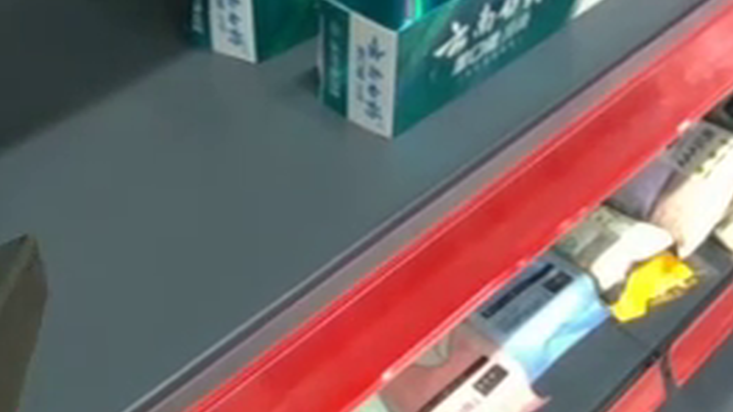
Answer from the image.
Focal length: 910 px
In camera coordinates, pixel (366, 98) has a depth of 352 millimeters.
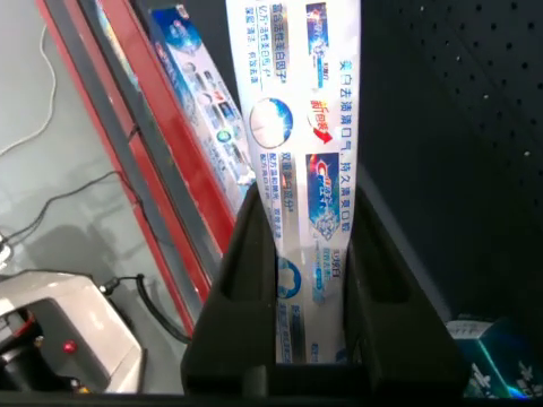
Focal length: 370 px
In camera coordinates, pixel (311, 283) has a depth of 97 millimeters.
